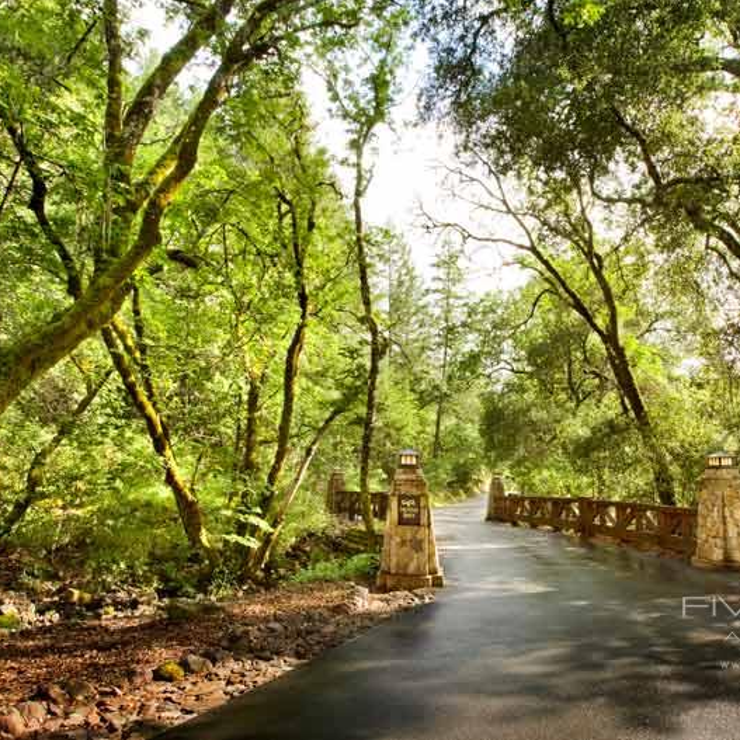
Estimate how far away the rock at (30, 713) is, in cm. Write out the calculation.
Endpoints: (16, 708), (47, 708)
Actual span ≈ 19.4 cm
Apparent span = 47 - 16 = 31 px
Focal length ≈ 530 px
Distance from the camera = focal length * actual span / apparent span = 530 * 19.4 / 31 = 331.7 cm
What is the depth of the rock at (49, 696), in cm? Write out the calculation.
Endpoints: (34, 690), (69, 699)
Actual span ≈ 24.2 cm
Apparent span = sqrt((69 - 34)^2 + (699 - 690)^2) = 36 px
Distance from the camera = focal length * actual span / apparent span = 530 * 24.2 / 36 = 356.3 cm
